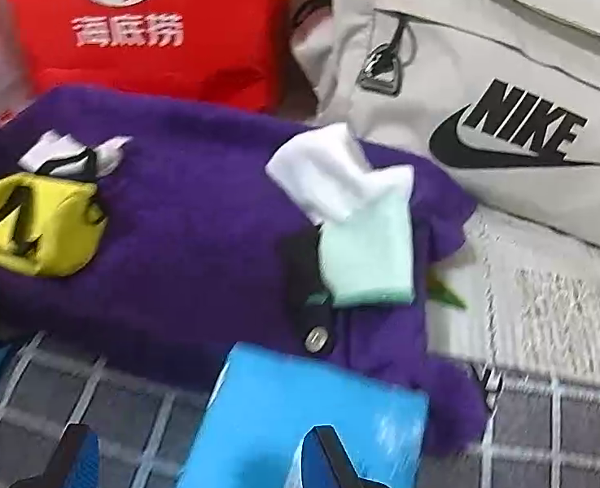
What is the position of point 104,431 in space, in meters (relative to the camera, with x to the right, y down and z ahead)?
(-0.096, 0.093, 0.223)

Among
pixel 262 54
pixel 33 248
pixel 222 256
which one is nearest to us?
pixel 33 248

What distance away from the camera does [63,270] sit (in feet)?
0.909

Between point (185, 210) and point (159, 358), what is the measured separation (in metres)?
0.132

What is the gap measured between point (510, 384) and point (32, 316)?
0.271m

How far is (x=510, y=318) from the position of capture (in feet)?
1.018

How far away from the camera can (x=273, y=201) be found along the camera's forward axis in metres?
0.352

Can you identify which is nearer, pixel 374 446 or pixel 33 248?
pixel 374 446

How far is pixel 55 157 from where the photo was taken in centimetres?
35.6

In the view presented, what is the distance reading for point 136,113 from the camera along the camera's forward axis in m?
0.389

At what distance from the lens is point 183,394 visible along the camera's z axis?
9.65 inches

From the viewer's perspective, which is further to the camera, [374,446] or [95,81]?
[95,81]

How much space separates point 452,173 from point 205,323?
0.215 m

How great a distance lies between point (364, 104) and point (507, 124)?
0.354ft

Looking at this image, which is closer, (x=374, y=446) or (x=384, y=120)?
(x=374, y=446)

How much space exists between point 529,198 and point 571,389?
6.27 inches

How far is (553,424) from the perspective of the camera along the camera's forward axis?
0.244 m

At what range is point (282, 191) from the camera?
35.9 centimetres

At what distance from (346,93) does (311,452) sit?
308 mm

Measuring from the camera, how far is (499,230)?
1.207 ft

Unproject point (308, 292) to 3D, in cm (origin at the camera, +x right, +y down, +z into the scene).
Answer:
(0.5, 2.7, 28.7)

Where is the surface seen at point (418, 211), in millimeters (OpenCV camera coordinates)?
(76, -22, 316)

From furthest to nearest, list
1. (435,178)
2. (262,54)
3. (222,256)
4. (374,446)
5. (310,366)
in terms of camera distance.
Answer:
(262,54), (435,178), (222,256), (310,366), (374,446)
